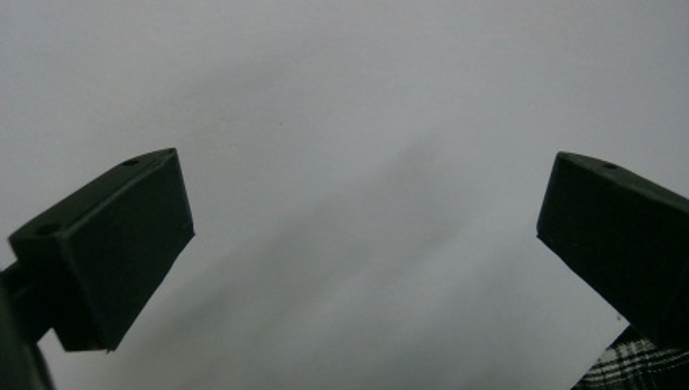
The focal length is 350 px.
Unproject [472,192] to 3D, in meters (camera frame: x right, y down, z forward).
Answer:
(0.055, -0.001, 0.149)

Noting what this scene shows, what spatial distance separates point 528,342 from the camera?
0.131 metres

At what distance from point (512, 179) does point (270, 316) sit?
11.5cm

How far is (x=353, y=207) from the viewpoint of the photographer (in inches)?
5.52

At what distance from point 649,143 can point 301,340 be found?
0.608 ft

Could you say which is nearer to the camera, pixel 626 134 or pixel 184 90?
pixel 184 90

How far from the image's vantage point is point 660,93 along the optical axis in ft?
0.589

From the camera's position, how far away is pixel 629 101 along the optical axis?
0.176 metres

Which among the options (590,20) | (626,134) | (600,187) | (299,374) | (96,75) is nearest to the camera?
(600,187)

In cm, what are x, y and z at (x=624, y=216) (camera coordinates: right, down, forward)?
(5.3, 0.4, 6.5)

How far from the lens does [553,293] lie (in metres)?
0.139

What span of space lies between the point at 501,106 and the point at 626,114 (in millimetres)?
66

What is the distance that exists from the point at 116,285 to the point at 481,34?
0.188 m

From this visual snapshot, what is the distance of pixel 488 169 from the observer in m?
0.154

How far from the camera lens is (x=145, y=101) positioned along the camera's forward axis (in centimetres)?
14.3

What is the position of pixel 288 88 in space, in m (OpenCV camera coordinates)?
(-0.024, -0.046, 0.154)

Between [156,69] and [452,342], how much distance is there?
0.162 m

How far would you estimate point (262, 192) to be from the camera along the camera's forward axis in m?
0.137

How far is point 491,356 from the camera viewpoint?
128mm

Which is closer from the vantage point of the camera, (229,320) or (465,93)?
(229,320)

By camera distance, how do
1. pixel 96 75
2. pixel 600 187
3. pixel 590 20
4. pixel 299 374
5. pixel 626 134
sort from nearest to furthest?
pixel 600 187
pixel 299 374
pixel 96 75
pixel 626 134
pixel 590 20

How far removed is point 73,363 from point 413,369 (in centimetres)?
11.1

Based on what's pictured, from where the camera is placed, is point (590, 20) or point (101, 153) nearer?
point (101, 153)
